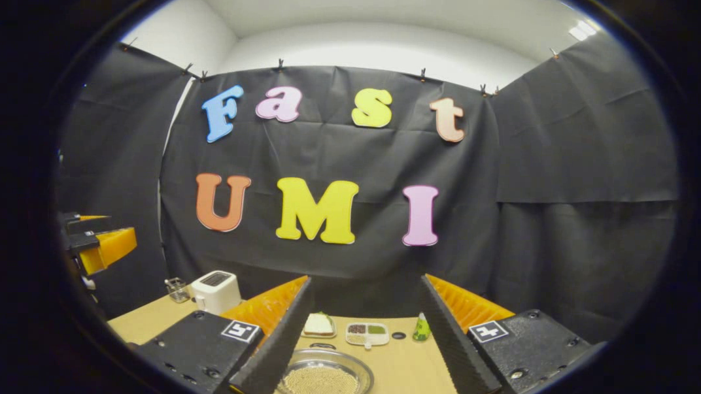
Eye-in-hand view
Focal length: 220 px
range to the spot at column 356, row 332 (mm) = 641
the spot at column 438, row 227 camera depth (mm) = 928
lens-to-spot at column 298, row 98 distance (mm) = 984
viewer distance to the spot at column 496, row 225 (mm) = 917
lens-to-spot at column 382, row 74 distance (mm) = 1010
